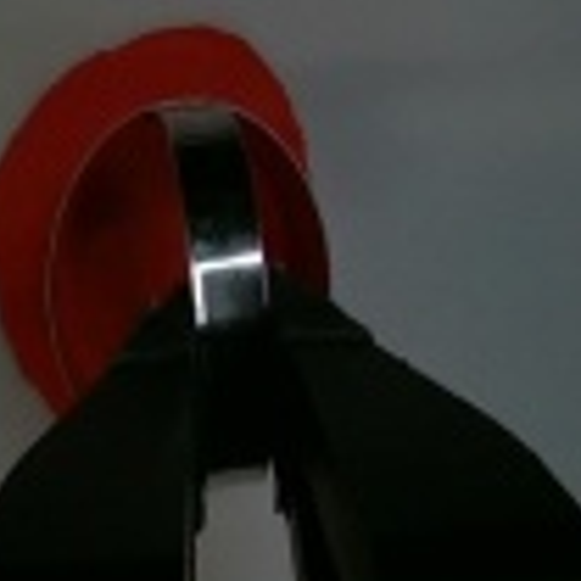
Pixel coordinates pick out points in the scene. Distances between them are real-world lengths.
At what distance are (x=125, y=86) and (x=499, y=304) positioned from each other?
10.8cm

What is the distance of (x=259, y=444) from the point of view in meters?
0.116

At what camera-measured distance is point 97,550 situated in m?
0.075

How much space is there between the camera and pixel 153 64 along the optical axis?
0.217 meters

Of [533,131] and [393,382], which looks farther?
[533,131]

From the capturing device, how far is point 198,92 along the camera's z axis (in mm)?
217

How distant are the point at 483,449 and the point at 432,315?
0.491ft

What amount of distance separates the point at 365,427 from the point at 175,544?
0.026 metres

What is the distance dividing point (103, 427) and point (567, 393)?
0.588ft

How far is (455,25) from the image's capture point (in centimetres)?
23.5

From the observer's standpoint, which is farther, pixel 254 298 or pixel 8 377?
pixel 8 377

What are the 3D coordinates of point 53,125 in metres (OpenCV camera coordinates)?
(-0.059, -0.031, 0.212)

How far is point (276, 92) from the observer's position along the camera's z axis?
222 mm

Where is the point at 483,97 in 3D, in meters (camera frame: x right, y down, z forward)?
(0.050, -0.038, 0.238)

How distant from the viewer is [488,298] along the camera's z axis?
24.1cm

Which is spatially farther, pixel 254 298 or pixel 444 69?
pixel 444 69

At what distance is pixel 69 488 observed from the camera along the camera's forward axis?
0.083 meters
